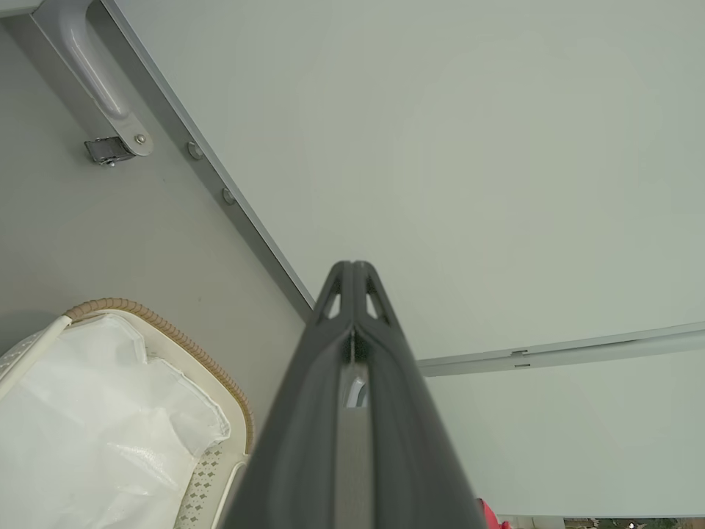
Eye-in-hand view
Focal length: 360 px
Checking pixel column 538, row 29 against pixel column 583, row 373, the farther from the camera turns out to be pixel column 583, row 373.
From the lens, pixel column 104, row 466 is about 38.0cm away.
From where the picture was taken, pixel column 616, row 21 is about 41.1cm away.
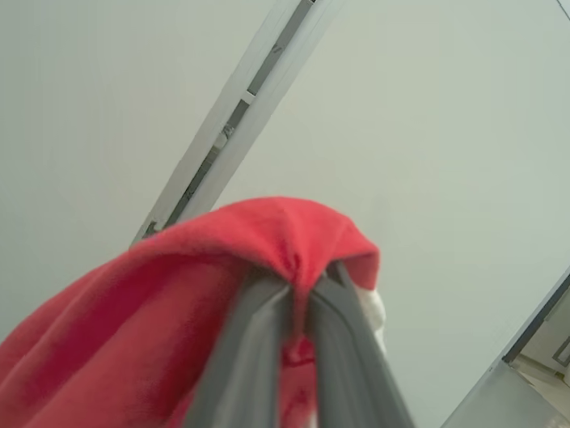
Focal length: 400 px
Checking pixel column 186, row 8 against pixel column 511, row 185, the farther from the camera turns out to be pixel column 511, row 185.
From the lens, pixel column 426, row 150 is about 77.9cm away.
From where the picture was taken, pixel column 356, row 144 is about 71.7cm away.
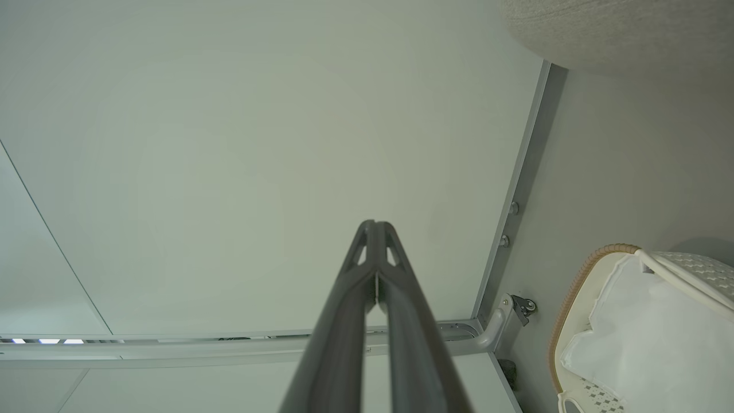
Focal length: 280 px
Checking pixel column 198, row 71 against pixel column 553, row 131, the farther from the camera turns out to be pixel column 553, row 131.
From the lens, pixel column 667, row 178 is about 40.7cm away.
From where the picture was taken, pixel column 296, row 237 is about 72.7cm away.
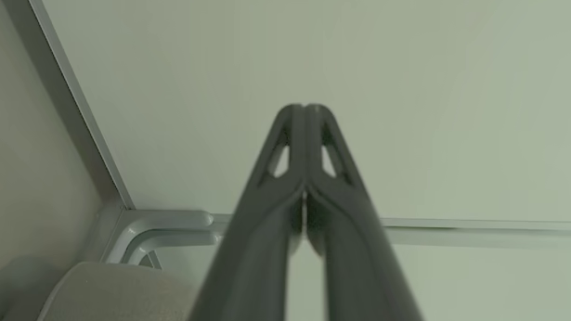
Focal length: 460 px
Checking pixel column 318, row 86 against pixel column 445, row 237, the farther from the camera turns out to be pixel column 445, row 237.
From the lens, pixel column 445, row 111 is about 67.7cm away.
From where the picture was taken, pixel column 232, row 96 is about 69.8cm away.
